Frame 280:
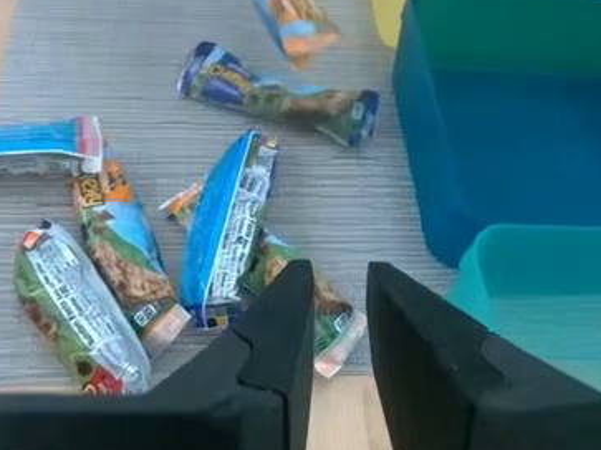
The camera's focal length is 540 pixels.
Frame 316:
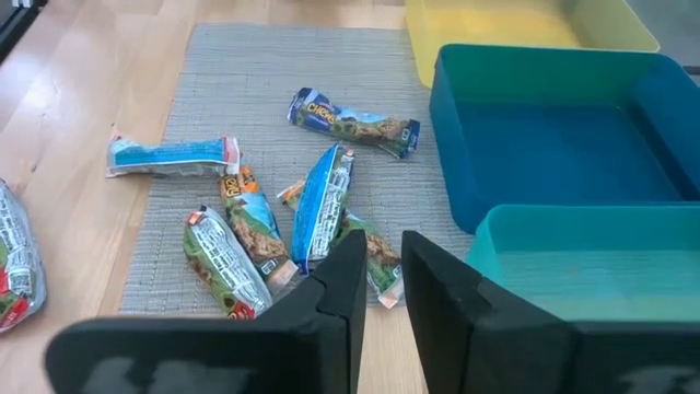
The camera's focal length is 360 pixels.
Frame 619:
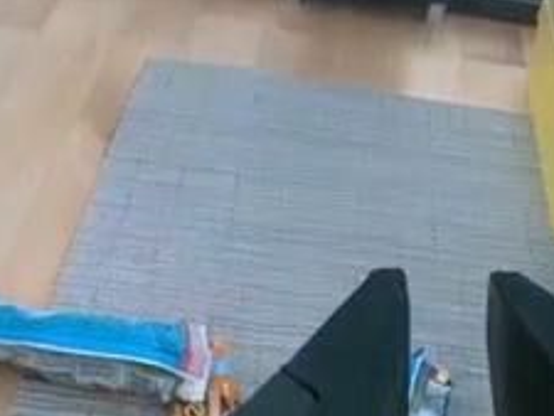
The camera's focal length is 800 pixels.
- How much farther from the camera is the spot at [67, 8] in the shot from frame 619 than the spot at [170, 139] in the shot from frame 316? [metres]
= 0.206
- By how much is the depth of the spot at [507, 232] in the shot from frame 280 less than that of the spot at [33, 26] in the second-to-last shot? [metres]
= 0.161
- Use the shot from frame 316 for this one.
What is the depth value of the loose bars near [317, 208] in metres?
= 0.280
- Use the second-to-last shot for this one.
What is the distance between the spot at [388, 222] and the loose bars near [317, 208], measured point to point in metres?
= 0.071
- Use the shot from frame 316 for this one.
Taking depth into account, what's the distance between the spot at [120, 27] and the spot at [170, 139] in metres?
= 0.204
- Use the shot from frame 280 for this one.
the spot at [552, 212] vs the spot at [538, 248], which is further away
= spot at [552, 212]
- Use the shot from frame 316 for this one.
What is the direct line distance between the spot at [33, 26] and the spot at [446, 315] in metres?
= 0.574
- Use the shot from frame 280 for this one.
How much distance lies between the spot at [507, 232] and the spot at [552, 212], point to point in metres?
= 0.111
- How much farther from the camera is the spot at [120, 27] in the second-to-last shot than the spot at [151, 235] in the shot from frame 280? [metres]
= 0.141
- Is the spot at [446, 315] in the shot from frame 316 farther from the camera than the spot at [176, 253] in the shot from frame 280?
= No
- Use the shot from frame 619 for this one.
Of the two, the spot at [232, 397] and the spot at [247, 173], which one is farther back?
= spot at [247, 173]
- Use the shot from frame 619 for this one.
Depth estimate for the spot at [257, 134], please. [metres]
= 0.479
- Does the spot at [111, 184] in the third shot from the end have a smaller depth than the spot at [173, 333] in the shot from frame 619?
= Yes
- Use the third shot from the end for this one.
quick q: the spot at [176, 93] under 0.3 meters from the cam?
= No
